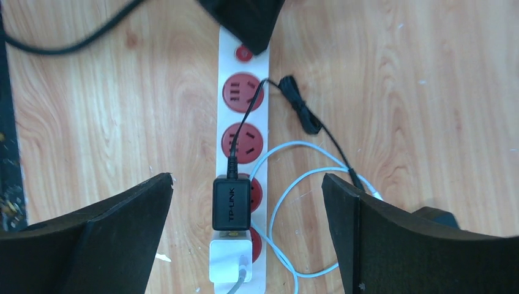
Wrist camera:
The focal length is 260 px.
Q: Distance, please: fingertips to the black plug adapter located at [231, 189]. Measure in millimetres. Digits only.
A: 46
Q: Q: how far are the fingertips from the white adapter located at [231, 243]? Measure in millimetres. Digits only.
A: 70
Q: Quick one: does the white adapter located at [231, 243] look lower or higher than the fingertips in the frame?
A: Lower.
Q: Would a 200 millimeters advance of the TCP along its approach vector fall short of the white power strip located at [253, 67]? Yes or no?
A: No.
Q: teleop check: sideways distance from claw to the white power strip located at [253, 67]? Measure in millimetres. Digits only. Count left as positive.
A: -2
